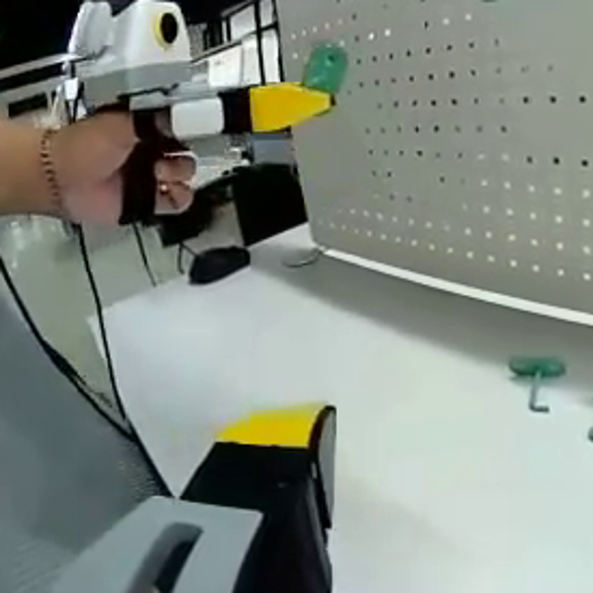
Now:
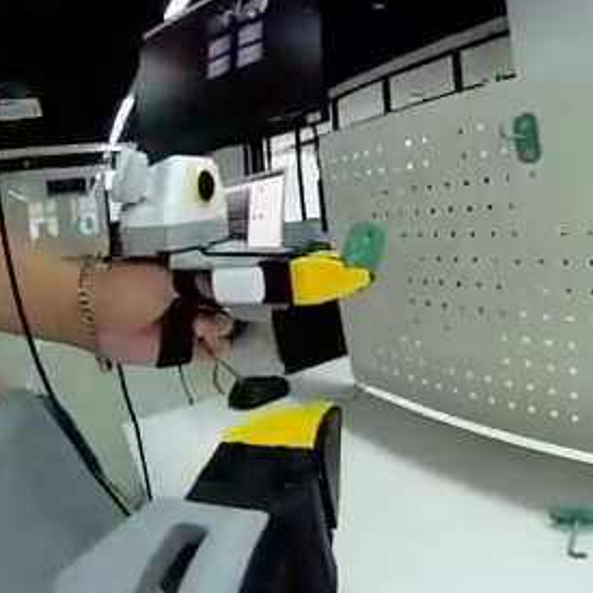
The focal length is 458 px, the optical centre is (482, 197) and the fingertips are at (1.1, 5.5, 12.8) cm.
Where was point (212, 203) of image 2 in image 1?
[174, 46]
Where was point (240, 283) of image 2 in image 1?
[199, 115]
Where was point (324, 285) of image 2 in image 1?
[283, 111]
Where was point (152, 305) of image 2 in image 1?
[114, 154]
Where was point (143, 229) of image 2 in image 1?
[104, 77]
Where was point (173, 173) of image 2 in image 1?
[135, 19]
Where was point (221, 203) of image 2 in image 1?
[183, 48]
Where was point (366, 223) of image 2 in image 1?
[328, 47]
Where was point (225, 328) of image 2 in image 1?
[186, 175]
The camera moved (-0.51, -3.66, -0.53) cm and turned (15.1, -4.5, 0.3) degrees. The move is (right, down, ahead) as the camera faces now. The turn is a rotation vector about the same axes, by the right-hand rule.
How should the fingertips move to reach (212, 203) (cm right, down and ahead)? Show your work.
Same point in image 1: (174, 46)
Lens distortion: too large to triangulate
Depth: about 28.4 cm
Right of the camera: about -19.2 cm
Down from the camera: about 0.4 cm
Offset = (right, down, depth) - fingertips = (-19.2, 0.4, 28.4) - (1.1, 5.5, 12.8) = (-20.3, -5.1, 15.6) cm
Between the fingers? no
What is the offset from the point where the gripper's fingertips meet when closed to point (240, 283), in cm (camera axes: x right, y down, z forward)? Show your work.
Same point in image 1: (199, 115)
Lens distortion: too large to triangulate
Depth: about 24.1 cm
Right of the camera: about -14.4 cm
Down from the camera: about 5.1 cm
Offset = (right, down, depth) - fingertips = (-14.4, 5.1, 24.1) - (1.1, 5.5, 12.8) = (-15.5, -0.4, 11.3) cm
Between the fingers? no
